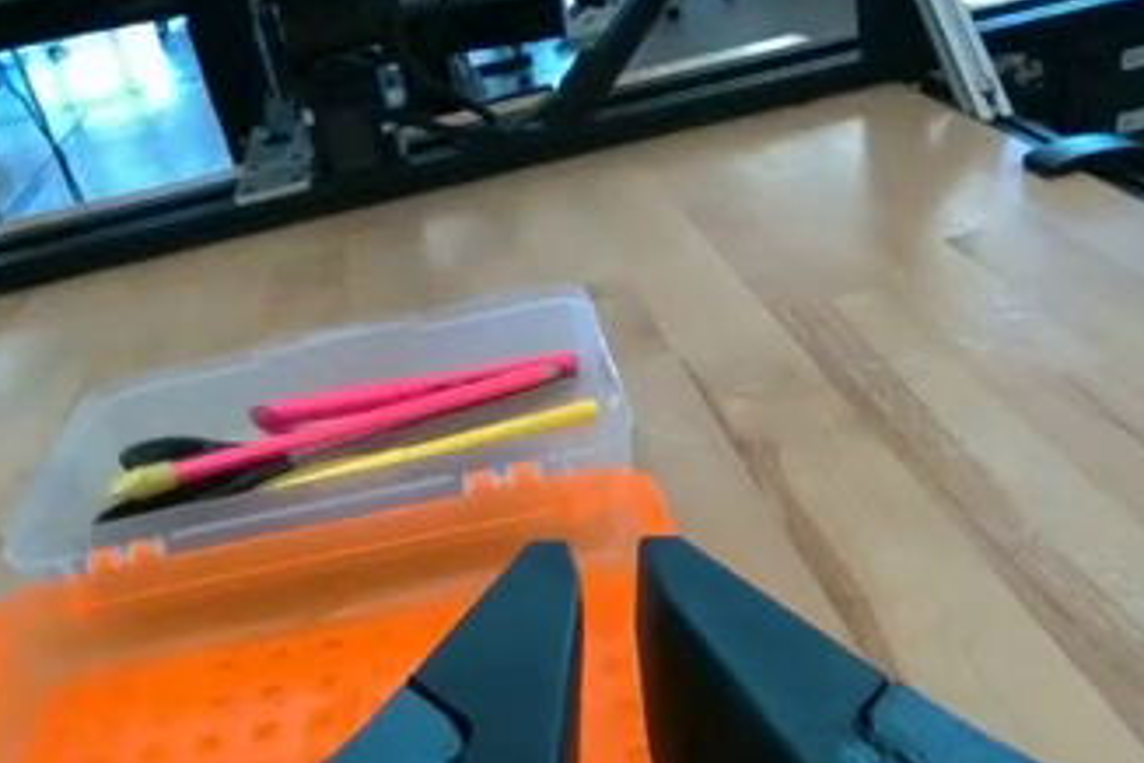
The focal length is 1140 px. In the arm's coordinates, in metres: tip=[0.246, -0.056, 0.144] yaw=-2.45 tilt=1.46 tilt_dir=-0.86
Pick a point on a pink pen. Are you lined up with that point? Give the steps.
Pink pen: at (435, 400)
Going straight down, the gripper lands: below the picture
Offset right in the picture: about -0.062 m
Offset up in the picture: about 0.329 m
Picture right, in the arm's axes = (cos(yaw), sin(yaw)) = (cos(-2.45), sin(-2.45)) = (-0.770, -0.638)
Picture up, in the arm's axes = (-sin(yaw), cos(yaw)) = (0.638, -0.770)
Move = offset right * picture right + offset up * picture up = -0.062 * (-0.770, -0.638) + 0.329 * (0.638, -0.770) = (0.258, -0.214) m
Target = tip + move = (0.246, -0.056) + (0.258, -0.214) = (0.504, -0.270) m
Length of the move = sqrt(0.258^2 + (-0.214)^2) = 0.335 m
Lined up (within 0.02 m)? 0.335 >= 0.02, so no
